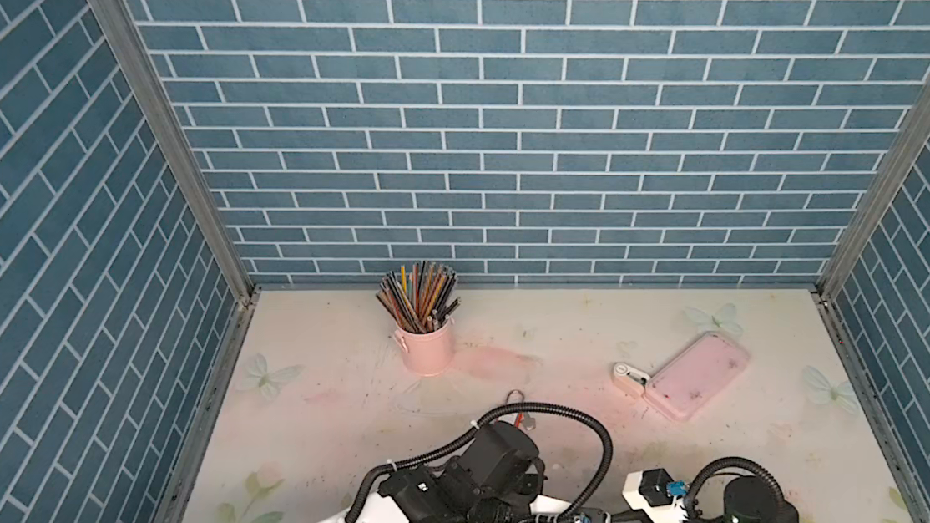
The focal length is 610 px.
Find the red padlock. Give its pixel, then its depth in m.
(523, 420), 1.038 m
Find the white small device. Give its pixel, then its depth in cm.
(620, 369), 108.0 cm
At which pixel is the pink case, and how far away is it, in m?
(692, 380), 1.082 m
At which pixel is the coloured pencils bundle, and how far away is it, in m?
(421, 297), 1.054 m
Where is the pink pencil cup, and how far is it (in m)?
(426, 353), 1.043 m
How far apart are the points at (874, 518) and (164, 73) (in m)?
1.276
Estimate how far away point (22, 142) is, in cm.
70.4
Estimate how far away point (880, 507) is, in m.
0.957
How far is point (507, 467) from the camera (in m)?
0.619
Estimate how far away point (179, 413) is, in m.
1.042
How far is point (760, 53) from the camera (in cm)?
90.7
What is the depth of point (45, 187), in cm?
74.3
